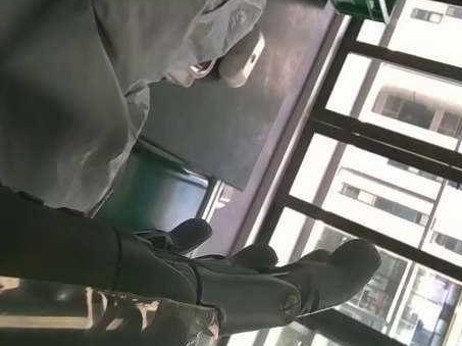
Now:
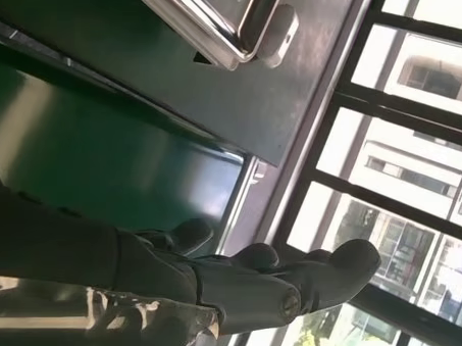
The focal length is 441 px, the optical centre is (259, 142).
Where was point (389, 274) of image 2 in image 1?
[361, 302]
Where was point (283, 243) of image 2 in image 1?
hidden
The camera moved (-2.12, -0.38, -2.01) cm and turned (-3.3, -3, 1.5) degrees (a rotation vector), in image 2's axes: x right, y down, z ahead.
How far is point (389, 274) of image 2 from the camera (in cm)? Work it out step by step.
In image 1: (361, 302)
Lens distortion: small
With the camera's turn undone = (361, 302) rotated by (3.3, 3, -1.5) degrees = (387, 273)
Parallax in x = 387 - 389 = -2 px, too small to triangulate
Estimated depth ≈ 278.1 cm
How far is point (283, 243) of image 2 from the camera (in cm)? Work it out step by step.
In image 1: hidden, so can't triangulate
Estimated depth ≈ 307.6 cm
